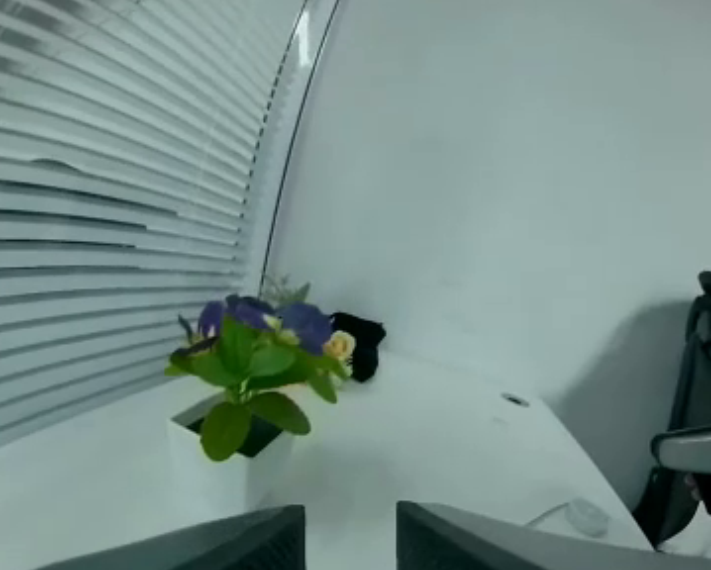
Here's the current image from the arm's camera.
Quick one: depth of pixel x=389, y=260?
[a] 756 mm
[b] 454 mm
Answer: a
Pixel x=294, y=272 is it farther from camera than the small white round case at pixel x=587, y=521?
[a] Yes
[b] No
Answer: a
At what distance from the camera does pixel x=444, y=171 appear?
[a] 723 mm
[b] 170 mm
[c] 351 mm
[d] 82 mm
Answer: a
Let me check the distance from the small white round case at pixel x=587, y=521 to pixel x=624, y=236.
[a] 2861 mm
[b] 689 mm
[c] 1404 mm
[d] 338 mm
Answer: b
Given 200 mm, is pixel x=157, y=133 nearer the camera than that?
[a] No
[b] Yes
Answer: a
